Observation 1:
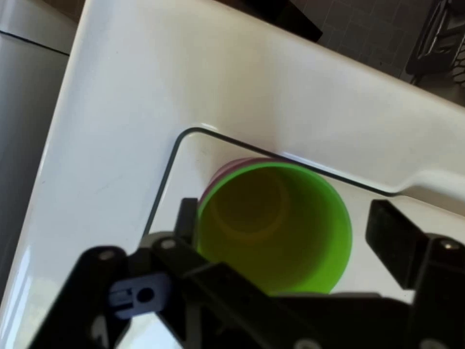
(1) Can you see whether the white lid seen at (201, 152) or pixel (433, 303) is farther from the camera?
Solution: white lid seen at (201, 152)
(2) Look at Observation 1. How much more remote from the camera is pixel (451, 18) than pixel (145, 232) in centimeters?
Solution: 70
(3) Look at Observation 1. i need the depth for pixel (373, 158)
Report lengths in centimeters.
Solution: 28
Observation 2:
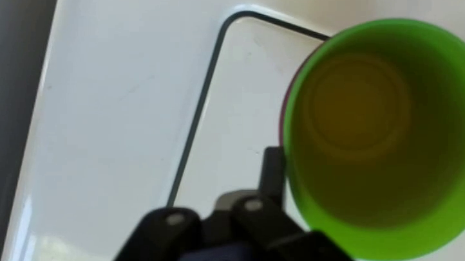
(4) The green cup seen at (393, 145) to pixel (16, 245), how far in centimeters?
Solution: 23
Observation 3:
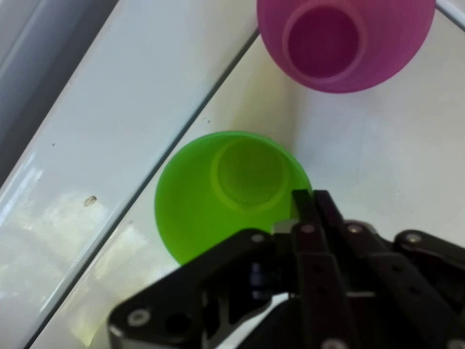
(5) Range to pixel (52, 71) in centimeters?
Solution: 36
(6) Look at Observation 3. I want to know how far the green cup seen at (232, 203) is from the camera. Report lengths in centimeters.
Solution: 25
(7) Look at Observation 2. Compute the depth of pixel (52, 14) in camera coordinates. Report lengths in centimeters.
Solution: 42
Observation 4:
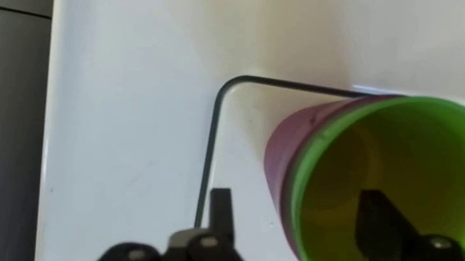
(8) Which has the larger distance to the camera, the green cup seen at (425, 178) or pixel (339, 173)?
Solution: pixel (339, 173)
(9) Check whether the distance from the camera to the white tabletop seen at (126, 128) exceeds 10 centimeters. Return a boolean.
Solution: true
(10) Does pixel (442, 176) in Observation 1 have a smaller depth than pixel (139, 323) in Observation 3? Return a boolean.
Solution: false
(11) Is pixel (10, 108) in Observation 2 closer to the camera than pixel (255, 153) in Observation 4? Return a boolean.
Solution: false
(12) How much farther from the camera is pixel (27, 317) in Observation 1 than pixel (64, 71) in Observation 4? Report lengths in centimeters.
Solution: 4
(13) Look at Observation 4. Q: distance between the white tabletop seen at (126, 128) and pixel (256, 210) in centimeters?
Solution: 8
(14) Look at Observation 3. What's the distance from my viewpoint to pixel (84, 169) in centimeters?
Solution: 27
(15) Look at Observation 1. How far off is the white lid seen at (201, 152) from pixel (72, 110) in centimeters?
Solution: 9
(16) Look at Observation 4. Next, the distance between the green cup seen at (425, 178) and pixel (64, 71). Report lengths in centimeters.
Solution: 18
